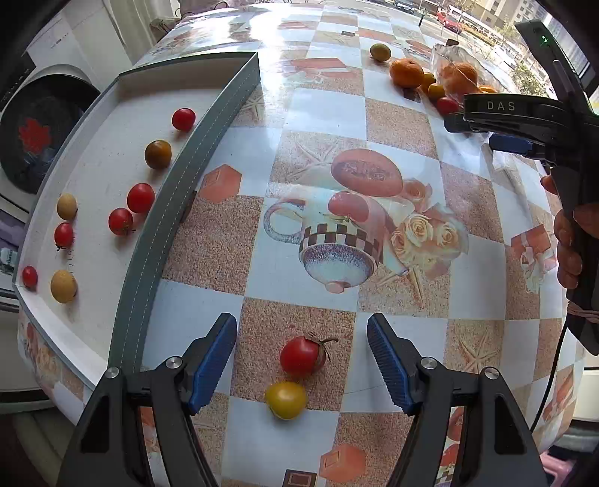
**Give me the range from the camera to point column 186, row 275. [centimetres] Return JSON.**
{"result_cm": 13.3}

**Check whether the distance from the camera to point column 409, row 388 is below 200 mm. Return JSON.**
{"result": true}

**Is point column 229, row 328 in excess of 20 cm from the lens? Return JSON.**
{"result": false}

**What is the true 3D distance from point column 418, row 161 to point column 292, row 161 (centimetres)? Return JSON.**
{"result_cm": 10.1}

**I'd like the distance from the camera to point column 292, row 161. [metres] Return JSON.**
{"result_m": 0.154}

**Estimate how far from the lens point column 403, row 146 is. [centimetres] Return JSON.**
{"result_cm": 16.1}

